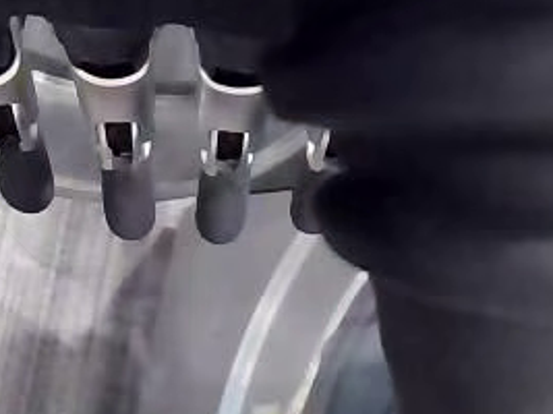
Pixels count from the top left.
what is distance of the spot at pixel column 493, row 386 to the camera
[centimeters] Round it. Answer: I'd estimate 6 cm.
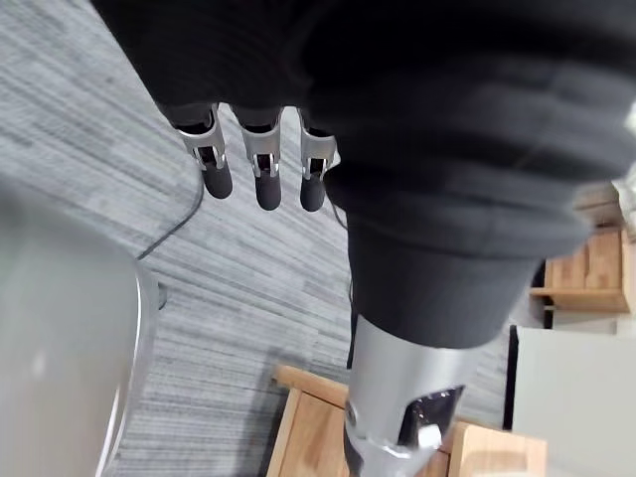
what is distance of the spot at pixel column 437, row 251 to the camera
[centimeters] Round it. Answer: I'd estimate 6 cm.
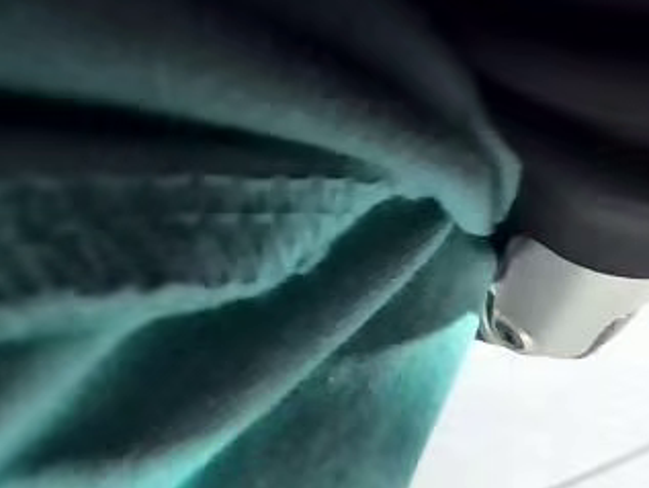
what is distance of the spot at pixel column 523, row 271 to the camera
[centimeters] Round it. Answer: I'd estimate 12 cm.
